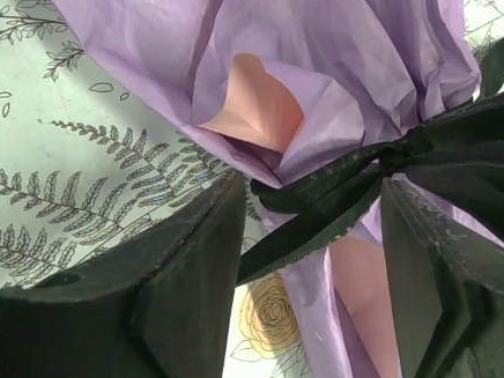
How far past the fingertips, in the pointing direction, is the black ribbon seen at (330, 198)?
Roughly 1.8 centimeters ahead of the tips.
